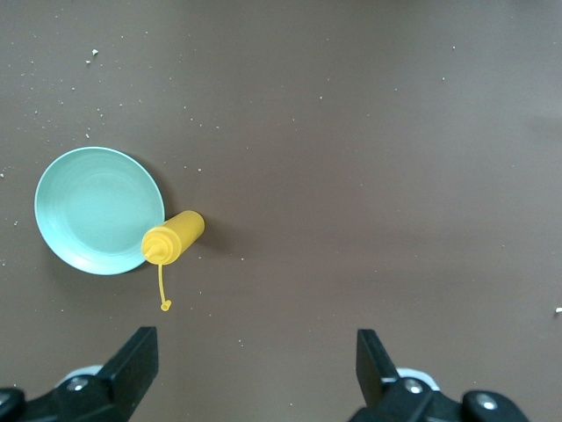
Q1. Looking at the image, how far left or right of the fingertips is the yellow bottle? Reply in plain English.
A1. Approximately 12 centimeters to the left.

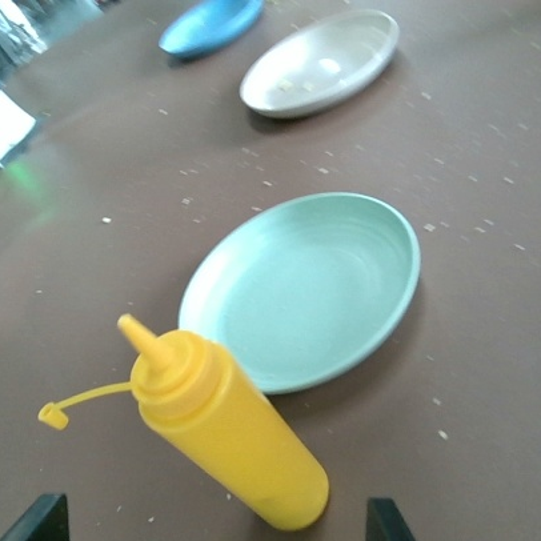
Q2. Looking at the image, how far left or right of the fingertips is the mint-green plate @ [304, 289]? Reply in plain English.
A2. Approximately 5 centimeters to the right.

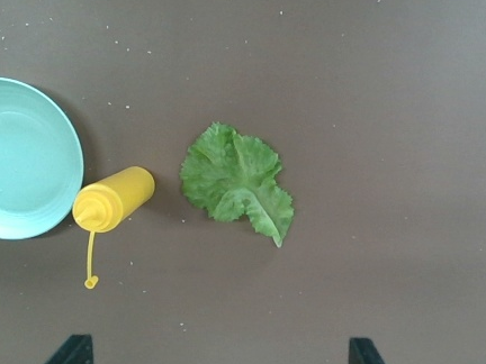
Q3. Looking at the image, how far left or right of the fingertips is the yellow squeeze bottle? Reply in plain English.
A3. Approximately 12 centimeters to the left.

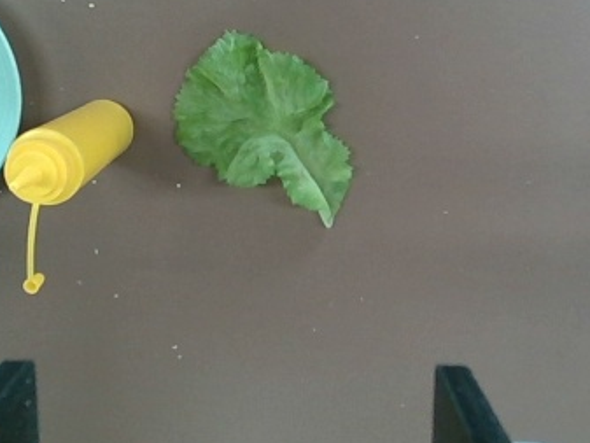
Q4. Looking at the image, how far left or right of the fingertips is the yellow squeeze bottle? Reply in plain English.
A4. Approximately 12 centimeters to the left.

